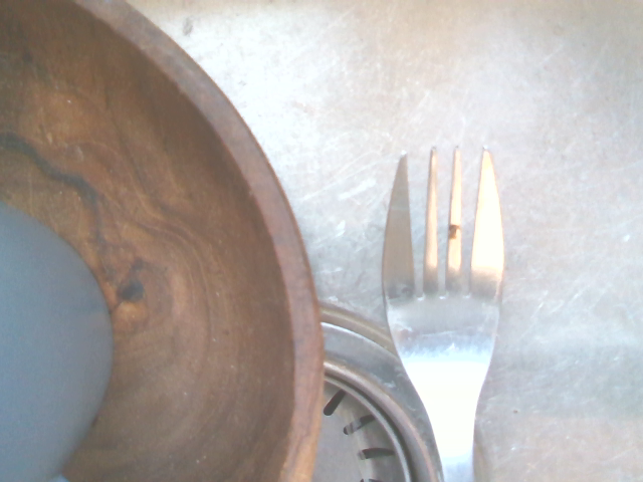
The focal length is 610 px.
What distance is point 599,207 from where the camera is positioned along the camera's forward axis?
0.553ft

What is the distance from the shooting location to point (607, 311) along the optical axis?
0.168m

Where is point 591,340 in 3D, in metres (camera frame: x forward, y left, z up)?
(0.168, -0.073, -0.029)

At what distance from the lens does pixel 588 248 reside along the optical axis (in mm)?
168

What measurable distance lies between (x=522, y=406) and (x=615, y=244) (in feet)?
0.167

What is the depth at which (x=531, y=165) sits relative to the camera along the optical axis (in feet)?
0.551

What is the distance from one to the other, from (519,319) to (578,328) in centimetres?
1.6

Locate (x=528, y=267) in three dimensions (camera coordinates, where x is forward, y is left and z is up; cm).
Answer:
(16.8, -5.6, -0.9)

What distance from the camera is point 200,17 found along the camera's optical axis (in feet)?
0.550

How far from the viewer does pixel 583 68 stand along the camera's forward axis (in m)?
0.168

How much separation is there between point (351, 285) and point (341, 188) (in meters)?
0.027

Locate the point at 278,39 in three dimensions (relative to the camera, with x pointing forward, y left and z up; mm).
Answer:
(168, 12, 54)

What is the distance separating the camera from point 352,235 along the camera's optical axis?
0.551 ft

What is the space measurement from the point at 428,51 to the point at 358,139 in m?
0.030

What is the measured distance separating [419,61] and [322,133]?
0.033m

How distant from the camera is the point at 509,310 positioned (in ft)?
0.555

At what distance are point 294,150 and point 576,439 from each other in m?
0.110

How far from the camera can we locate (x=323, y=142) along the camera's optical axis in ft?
0.552
